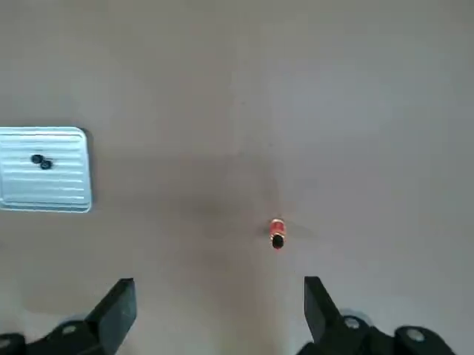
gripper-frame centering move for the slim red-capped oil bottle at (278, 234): 87 mm right / 104 mm down
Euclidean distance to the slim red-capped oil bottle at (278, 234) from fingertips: 430 mm
